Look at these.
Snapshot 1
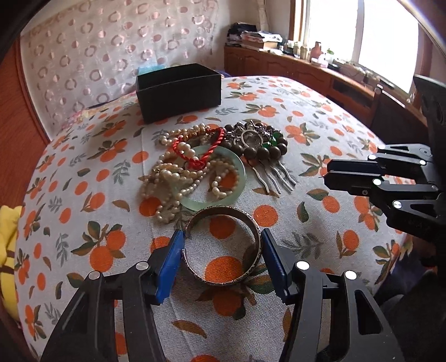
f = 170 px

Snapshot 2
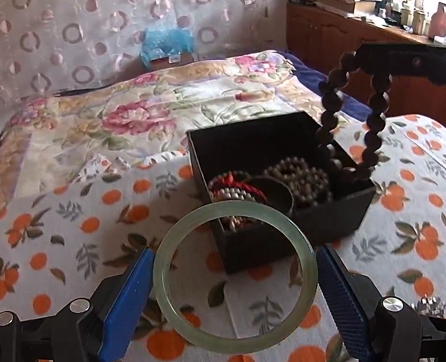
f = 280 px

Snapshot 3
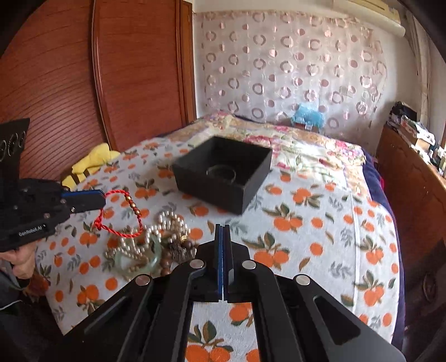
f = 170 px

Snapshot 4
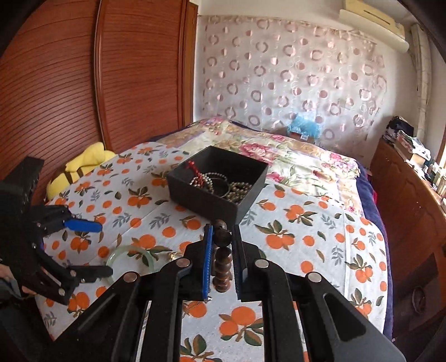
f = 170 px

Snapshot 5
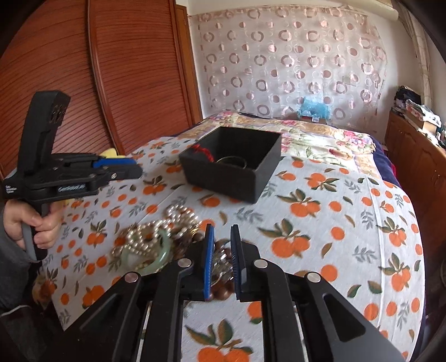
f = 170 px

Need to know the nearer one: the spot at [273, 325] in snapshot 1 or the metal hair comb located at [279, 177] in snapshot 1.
spot at [273, 325] in snapshot 1
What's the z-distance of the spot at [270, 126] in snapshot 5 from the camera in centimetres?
122.6
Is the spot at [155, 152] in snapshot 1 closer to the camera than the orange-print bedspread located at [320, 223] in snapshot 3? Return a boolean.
true
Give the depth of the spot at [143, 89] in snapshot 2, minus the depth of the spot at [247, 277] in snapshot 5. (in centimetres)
110.9
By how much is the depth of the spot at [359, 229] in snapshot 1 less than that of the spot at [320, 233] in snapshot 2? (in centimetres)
8.5
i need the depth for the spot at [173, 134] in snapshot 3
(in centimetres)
108.7
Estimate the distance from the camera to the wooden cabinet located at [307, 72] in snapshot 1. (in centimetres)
104.0
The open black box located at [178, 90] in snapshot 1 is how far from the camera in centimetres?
21.0
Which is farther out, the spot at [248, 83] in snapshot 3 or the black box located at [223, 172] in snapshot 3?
spot at [248, 83] in snapshot 3
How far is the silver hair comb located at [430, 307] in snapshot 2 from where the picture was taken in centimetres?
16.0
